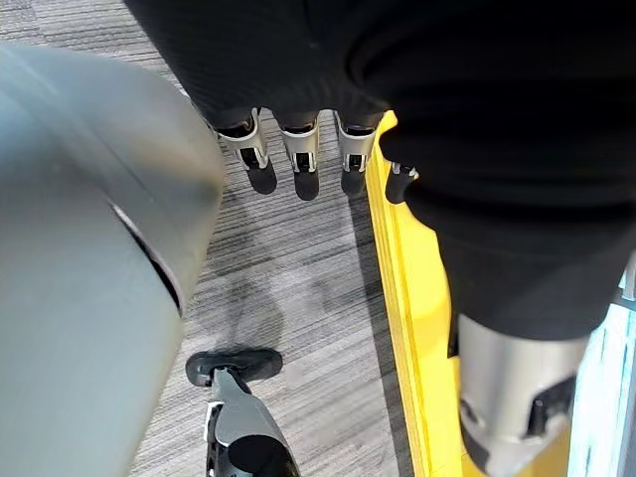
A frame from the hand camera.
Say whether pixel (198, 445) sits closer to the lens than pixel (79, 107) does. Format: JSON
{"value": false}
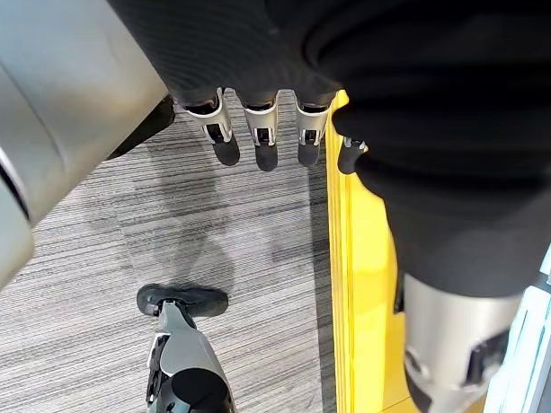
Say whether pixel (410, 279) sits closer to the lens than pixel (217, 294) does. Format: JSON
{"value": true}
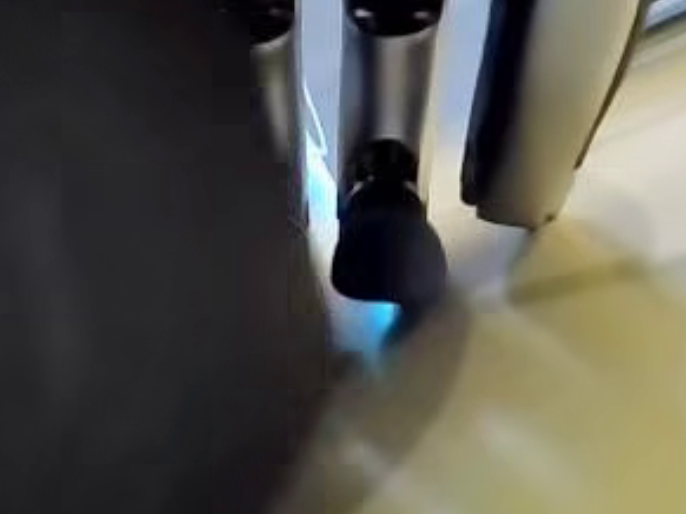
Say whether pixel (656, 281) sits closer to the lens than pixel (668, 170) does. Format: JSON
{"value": true}
